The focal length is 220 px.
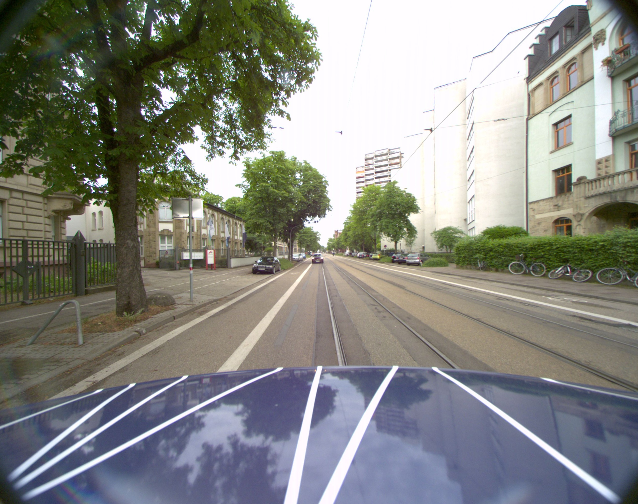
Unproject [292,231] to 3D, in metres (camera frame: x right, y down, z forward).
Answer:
(-4.24, -3.46, 33.58)

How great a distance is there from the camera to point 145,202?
5655 mm

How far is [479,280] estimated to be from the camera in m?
12.5

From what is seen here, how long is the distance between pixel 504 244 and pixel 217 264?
76.5 ft

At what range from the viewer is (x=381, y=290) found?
32.0 ft

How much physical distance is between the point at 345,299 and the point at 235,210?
48086 mm

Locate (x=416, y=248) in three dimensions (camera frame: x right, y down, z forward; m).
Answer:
(20.03, -1.25, 46.40)

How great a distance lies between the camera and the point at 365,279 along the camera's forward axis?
1371 centimetres

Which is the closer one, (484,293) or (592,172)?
(484,293)

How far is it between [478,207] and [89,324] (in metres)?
31.3

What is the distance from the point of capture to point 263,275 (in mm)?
17943

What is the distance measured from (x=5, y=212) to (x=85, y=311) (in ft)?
30.2

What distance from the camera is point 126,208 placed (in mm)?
4902

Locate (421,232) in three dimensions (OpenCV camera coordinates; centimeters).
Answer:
(2082, -455, 4598)

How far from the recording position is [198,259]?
21844mm

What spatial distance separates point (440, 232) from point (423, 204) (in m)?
17.8

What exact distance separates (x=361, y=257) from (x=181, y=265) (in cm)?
3968

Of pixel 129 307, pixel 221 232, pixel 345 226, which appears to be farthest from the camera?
pixel 345 226

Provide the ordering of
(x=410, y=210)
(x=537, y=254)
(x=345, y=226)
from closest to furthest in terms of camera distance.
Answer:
(x=537, y=254), (x=410, y=210), (x=345, y=226)

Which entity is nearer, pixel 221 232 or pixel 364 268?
pixel 364 268

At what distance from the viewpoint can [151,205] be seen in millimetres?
5951

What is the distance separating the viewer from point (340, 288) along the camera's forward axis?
10.3 metres

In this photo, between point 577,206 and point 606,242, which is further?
point 577,206
